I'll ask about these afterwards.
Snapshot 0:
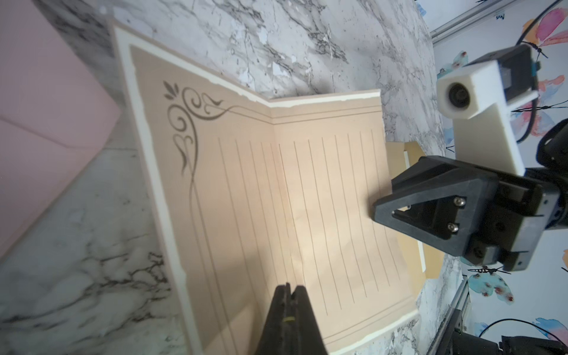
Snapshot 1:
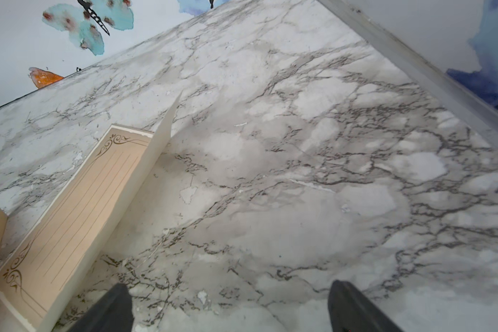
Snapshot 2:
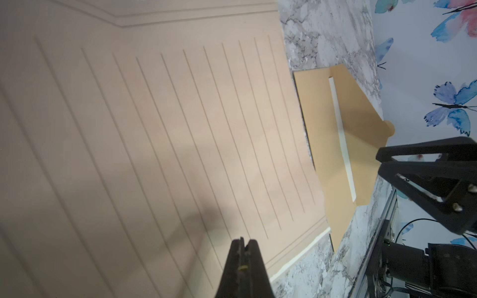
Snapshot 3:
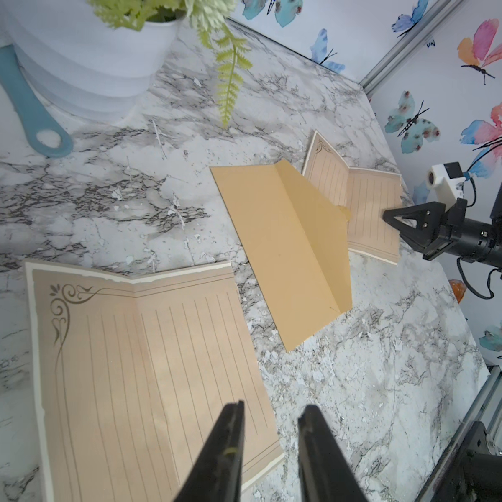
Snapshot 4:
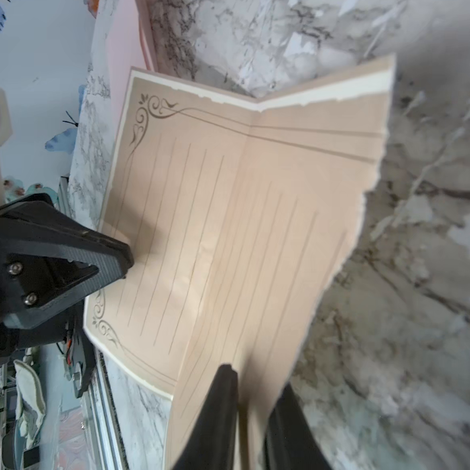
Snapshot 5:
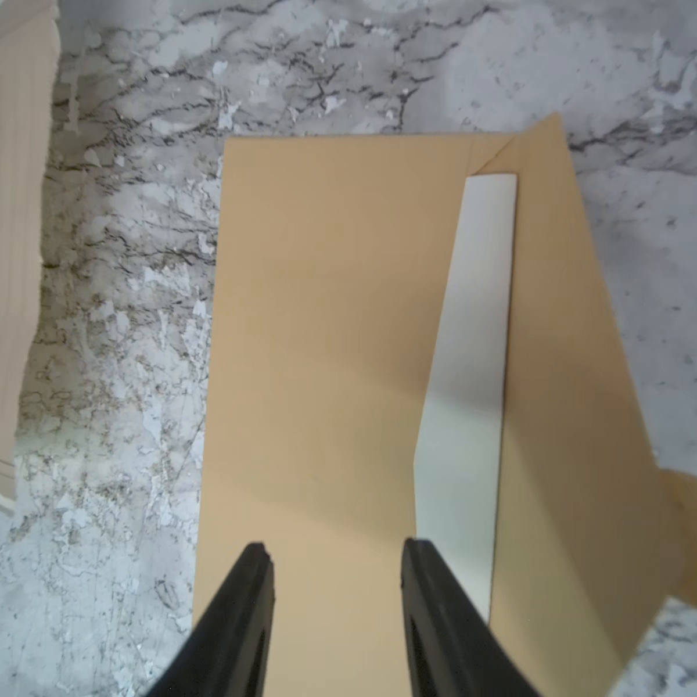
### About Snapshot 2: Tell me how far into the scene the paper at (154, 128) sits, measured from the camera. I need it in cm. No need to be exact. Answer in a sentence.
From where the picture was taken, the paper at (154, 128) is about 9 cm away.

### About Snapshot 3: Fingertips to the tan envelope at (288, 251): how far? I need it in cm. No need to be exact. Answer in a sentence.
Measured at the fingertips, my distance to the tan envelope at (288, 251) is 28 cm.

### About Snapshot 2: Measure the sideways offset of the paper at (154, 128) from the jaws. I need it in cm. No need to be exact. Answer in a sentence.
To be in line with the paper at (154, 128), the fingertips should slide 5 cm left.

